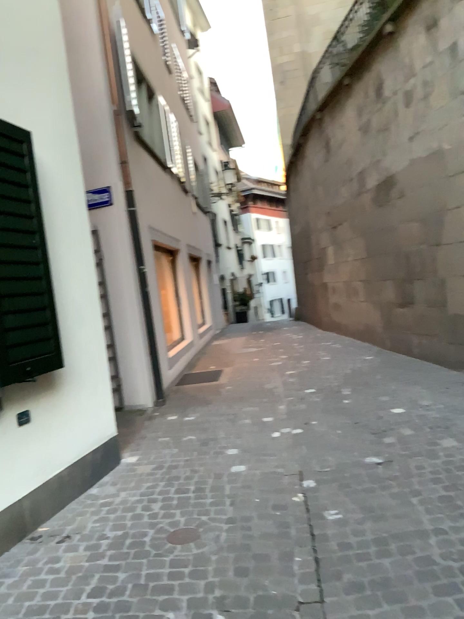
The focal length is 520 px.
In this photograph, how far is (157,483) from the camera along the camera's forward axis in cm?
356

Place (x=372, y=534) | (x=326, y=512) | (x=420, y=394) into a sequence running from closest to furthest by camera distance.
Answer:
(x=372, y=534) → (x=326, y=512) → (x=420, y=394)

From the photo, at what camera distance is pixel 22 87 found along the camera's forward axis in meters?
3.39

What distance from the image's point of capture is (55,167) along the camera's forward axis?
12.1 ft

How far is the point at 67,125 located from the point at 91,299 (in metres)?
1.33

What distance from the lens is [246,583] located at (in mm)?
2338

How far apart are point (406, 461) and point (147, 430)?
237 centimetres

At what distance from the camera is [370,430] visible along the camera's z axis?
13.4ft

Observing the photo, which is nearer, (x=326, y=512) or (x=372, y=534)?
(x=372, y=534)

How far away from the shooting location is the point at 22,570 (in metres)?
2.56

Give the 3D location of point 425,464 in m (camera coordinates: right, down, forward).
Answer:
(1.25, 1.04, 3.32)

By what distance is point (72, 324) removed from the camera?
3686 mm

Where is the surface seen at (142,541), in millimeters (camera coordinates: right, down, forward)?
(-471, 1274, 2762)

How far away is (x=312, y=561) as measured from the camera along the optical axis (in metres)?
2.47

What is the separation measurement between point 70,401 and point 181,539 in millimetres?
1286

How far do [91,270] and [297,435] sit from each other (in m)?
2.13

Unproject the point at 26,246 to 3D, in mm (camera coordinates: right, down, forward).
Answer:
(-1218, -334, 3084)

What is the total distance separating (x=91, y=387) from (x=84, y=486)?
2.30ft

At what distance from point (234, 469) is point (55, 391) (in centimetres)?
136

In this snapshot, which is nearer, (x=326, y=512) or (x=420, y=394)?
(x=326, y=512)

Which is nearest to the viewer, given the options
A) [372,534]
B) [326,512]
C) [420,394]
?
[372,534]

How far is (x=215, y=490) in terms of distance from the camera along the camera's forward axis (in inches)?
132
